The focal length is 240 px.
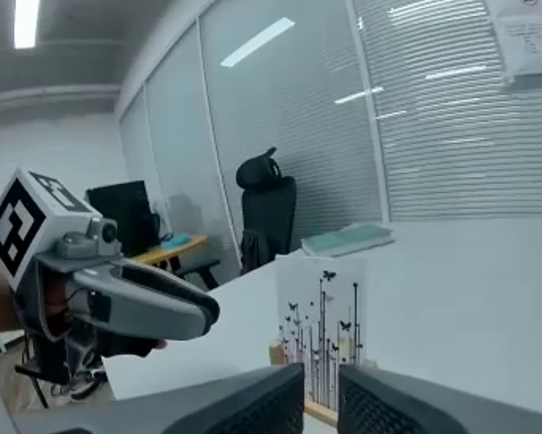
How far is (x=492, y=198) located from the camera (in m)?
0.655

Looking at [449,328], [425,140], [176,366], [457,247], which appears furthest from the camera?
[425,140]

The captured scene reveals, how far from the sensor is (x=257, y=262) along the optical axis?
3.705 feet

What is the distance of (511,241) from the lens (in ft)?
1.352

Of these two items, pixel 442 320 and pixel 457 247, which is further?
pixel 457 247

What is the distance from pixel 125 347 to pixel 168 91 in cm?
247.3

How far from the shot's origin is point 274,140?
1.366 meters

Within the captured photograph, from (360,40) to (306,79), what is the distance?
32.4 centimetres

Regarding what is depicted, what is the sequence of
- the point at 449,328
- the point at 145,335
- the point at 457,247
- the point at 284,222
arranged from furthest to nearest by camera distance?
1. the point at 284,222
2. the point at 457,247
3. the point at 449,328
4. the point at 145,335

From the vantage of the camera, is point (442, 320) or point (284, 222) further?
point (284, 222)

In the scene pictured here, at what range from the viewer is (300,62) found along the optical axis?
1.156 m

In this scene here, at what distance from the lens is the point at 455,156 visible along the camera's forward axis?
73.5cm

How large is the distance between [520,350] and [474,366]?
0.064 meters

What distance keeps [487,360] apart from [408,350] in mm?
93

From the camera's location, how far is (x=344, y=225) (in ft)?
3.765

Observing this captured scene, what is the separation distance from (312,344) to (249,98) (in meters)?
1.515

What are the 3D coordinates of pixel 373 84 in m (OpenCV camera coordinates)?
(0.408, -0.583, 0.919)

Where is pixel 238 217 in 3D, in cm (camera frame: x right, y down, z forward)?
(-23.0, 0.4, 173.2)

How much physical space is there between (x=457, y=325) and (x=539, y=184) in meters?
0.796

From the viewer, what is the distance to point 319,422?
168mm

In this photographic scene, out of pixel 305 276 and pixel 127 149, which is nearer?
pixel 305 276

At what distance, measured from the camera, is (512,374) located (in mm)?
127

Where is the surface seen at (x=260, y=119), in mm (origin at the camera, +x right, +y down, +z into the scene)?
(-72, -572, 1413)
